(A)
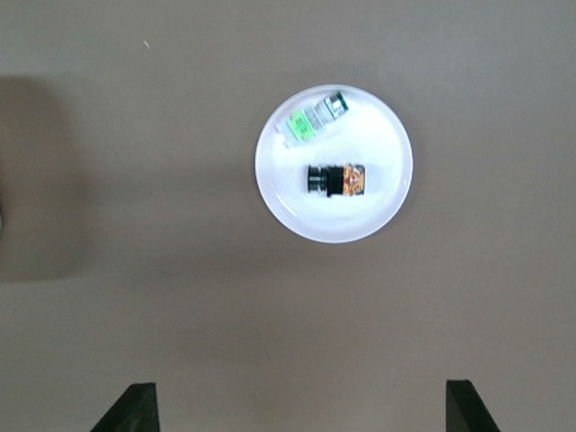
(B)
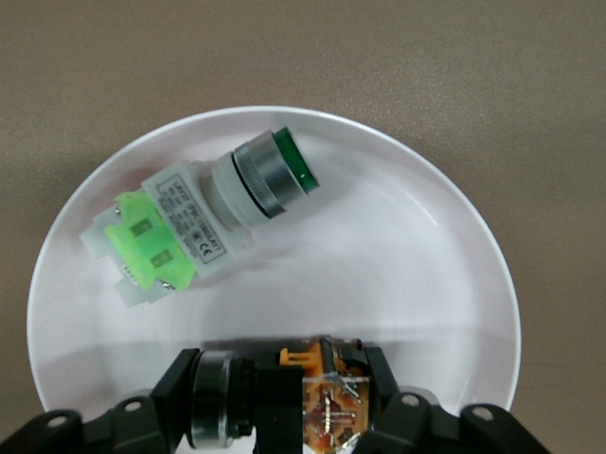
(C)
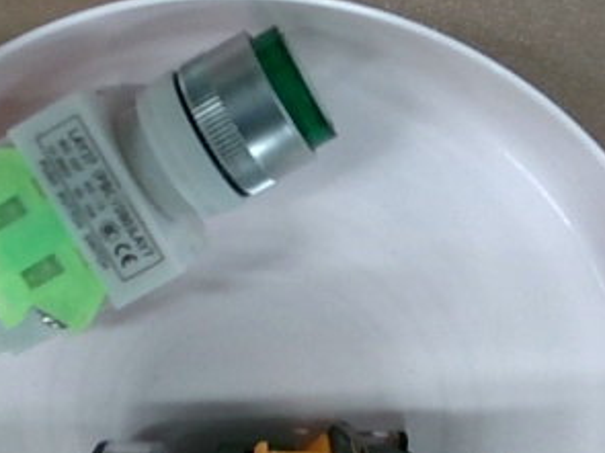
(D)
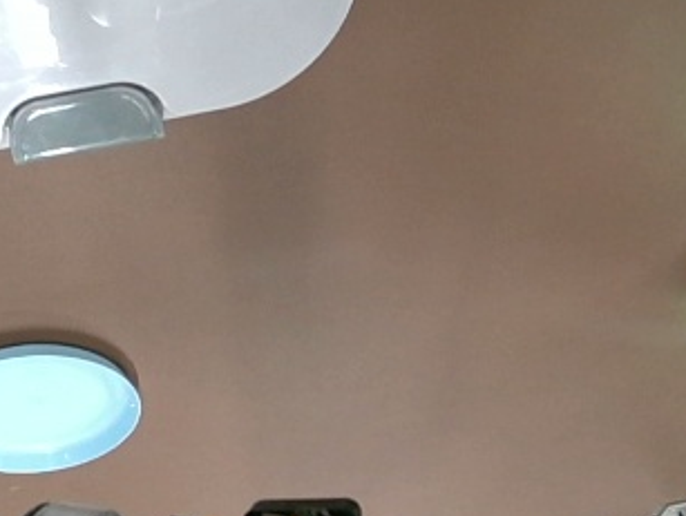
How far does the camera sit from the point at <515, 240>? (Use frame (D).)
0.753 m

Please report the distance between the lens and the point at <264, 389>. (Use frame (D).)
0.826 m

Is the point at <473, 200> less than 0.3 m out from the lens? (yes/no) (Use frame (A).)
No

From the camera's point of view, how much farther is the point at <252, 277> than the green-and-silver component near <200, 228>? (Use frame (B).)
0.032 m

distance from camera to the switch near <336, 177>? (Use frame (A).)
0.564 m

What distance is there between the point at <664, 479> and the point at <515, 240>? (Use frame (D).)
0.696 m

